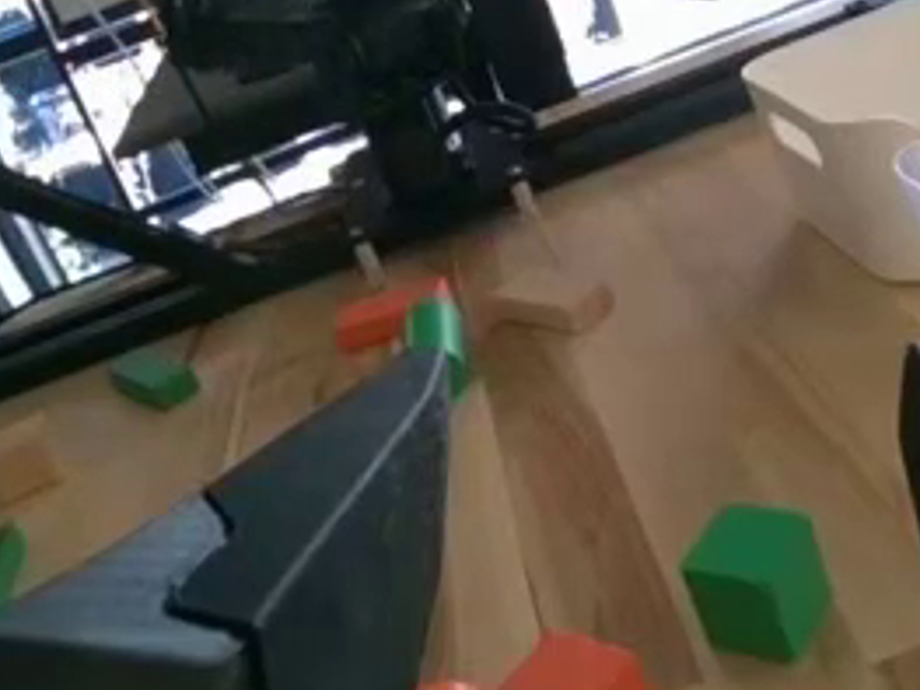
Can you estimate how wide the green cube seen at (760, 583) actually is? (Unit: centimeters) I'd say 4.6 cm.
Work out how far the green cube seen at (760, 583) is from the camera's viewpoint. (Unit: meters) Roughly 0.315 m.
